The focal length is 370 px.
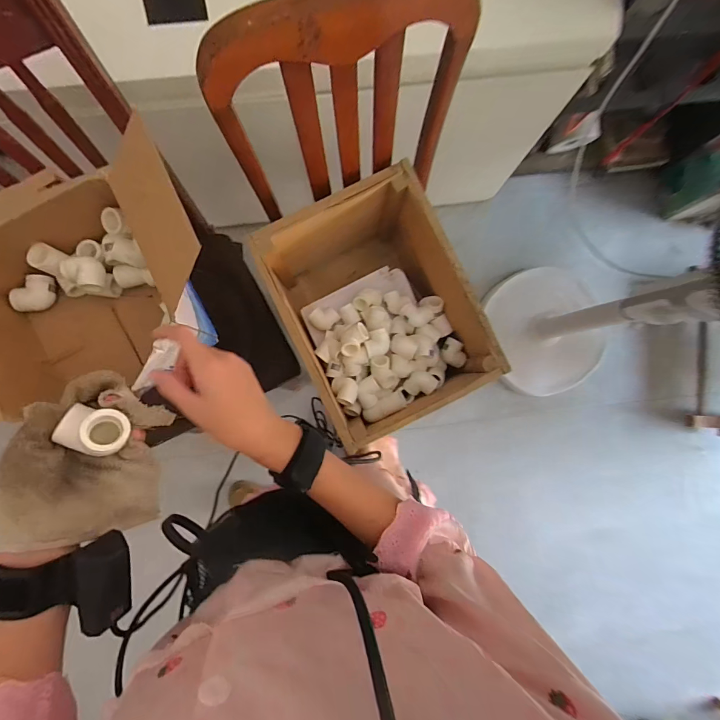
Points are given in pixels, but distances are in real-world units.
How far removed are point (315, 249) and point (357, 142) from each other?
232 mm

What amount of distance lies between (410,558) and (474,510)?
1.368 metres

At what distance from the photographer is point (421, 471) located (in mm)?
1540

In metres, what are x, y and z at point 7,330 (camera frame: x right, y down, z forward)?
(-0.498, -0.041, 0.524)

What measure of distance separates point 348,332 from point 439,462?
0.988 meters

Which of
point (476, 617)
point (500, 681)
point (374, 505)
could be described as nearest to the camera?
point (500, 681)

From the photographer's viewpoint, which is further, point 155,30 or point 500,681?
point 155,30

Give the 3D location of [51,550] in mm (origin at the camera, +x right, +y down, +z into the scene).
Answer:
(-231, 143, 279)

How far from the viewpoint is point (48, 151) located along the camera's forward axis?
1.946 ft

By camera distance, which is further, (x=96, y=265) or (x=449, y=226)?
(x=449, y=226)

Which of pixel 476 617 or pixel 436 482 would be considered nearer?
pixel 476 617

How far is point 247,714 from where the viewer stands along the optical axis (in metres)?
0.176

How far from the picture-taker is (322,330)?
27.85 inches

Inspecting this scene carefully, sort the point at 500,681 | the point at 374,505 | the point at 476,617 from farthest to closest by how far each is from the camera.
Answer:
the point at 374,505
the point at 476,617
the point at 500,681

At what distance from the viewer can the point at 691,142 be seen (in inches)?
46.10

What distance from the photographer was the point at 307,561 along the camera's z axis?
329 mm

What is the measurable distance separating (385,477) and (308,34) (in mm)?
536

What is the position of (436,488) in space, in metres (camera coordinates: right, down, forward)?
(0.306, 0.519, 1.496)

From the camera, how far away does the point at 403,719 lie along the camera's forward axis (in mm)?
160

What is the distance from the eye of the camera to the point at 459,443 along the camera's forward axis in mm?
1412

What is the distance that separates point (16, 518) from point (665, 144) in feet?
5.880

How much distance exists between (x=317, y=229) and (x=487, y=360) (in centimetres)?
37.9

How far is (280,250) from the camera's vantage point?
26.28 inches
